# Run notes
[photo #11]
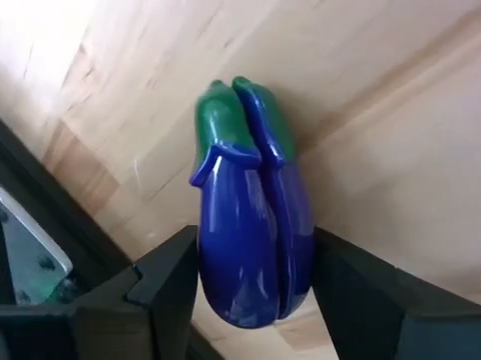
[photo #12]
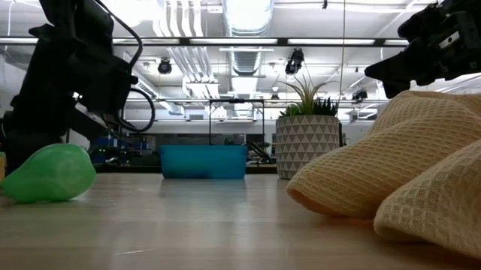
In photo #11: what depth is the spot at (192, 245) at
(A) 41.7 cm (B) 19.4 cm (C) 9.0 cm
(C)
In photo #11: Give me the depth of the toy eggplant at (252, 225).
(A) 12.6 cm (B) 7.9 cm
(B)
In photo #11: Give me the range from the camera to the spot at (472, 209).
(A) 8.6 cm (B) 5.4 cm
(A)
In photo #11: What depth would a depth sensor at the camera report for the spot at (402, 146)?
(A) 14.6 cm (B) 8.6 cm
(B)
